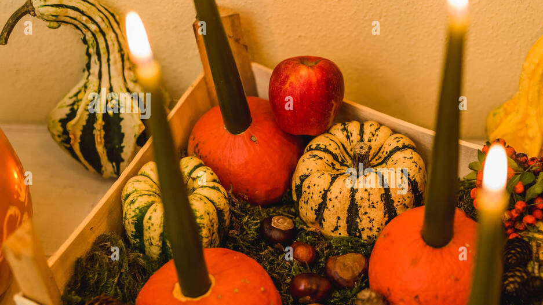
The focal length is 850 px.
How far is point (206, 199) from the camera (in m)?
0.718
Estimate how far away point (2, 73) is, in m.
0.873
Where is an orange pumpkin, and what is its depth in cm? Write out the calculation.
Position in the image: (221, 302)
Edge pixels: (136, 302), (281, 304)
Size in the image = sqrt((281 - 136)^2 + (304 - 302)^2) = 145 px
True size: about 10.8 cm
Distance = focal length * true size / size in the image = 850 * 10.8 / 145 = 63.3 cm
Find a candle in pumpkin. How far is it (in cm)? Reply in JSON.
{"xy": [448, 118], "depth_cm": 51.0}
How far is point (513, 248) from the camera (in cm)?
66.2
